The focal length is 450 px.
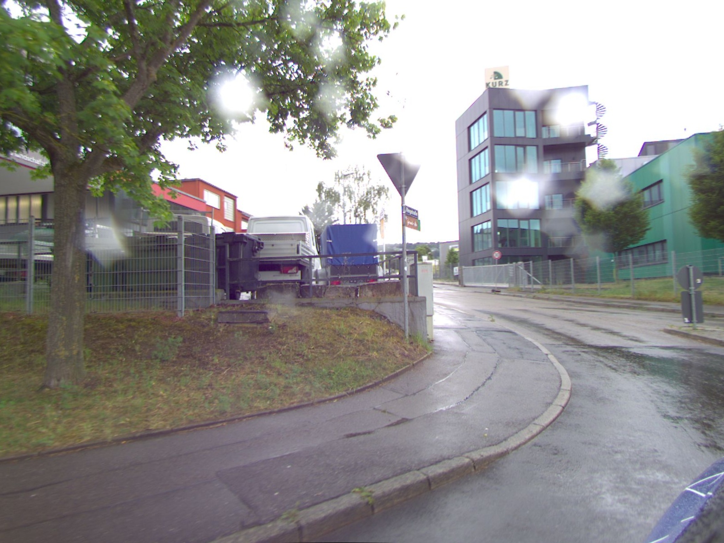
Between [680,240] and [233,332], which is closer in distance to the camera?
[233,332]

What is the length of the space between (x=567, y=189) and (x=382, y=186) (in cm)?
2255

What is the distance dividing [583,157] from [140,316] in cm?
5618

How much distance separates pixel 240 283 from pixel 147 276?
184 centimetres

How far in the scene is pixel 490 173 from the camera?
51286mm

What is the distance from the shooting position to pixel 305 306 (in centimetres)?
765

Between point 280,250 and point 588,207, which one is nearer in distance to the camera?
point 280,250

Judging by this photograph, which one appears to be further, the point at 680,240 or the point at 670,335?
the point at 680,240

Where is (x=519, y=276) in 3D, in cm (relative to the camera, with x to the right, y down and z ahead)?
(1291, 39, 3767)

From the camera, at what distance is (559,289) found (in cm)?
2973

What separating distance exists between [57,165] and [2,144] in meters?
2.33

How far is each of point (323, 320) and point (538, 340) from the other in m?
4.24

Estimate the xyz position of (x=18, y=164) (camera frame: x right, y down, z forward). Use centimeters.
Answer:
(-556, -167, 697)

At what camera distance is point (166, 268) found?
26.8 feet

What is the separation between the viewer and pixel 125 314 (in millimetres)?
6863

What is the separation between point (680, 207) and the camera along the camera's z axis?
2971cm

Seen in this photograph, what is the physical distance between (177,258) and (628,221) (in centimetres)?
2872

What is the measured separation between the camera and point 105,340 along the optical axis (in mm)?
6284

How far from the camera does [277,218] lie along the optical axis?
1264 centimetres

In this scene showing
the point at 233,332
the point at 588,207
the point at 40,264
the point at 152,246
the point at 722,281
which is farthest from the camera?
the point at 588,207

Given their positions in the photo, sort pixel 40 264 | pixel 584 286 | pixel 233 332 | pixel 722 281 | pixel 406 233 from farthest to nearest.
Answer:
pixel 584 286 → pixel 722 281 → pixel 40 264 → pixel 406 233 → pixel 233 332

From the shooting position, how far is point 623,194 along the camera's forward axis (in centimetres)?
2891

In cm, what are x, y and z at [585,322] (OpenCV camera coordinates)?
(607, 133, 1260)
